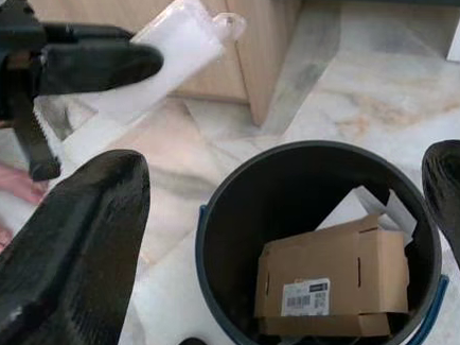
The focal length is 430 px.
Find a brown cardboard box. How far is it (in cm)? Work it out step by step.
Position in the image: (332, 280)
Opposite edges: (331, 226), (331, 335)
Size in the image = 335 - 226 = 109 px
Actual size ~ 15.4 cm
Depth = focal length * actual size / size in the image = 430 * 15.4 / 109 = 60.8 cm
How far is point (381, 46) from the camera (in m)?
1.03
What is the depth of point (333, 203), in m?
0.67
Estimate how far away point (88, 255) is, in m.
0.07
